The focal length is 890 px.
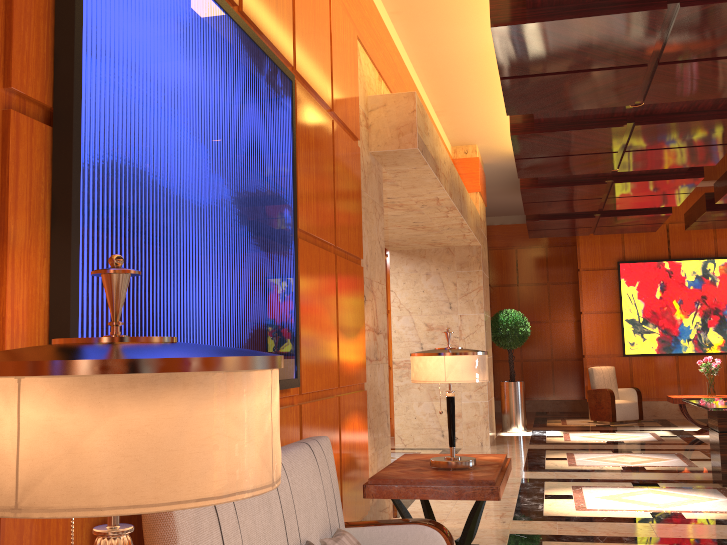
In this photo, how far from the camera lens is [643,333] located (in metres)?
16.3

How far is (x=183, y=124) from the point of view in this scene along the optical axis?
2818mm

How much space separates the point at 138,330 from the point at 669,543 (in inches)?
183

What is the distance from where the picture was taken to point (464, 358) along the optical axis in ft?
16.5

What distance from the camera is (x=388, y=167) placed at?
701 centimetres

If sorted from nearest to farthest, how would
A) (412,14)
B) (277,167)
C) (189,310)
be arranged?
(189,310), (277,167), (412,14)

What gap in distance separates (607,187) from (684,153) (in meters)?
2.02

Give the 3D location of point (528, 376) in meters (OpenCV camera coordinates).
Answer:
(3.46, 2.18, 18.86)

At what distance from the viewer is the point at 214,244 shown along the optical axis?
3.05m

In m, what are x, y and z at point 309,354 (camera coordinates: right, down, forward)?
(-0.27, 0.41, 4.41)

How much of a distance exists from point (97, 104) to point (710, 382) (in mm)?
12841

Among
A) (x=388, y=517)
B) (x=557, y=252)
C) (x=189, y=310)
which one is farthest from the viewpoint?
(x=557, y=252)

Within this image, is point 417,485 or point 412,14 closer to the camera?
point 417,485

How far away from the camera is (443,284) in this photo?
1244 cm

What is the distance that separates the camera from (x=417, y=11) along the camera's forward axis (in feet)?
24.8

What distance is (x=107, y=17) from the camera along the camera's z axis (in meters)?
2.33

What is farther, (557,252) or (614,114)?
(557,252)

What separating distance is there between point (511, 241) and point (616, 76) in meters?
12.7

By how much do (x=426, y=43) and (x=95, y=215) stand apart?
6.57 meters

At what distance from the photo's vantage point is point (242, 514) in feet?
8.40

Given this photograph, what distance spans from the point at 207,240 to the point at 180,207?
241 millimetres

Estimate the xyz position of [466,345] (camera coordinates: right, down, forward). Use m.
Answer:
(1.41, 1.00, 12.31)

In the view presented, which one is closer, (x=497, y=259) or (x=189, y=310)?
(x=189, y=310)
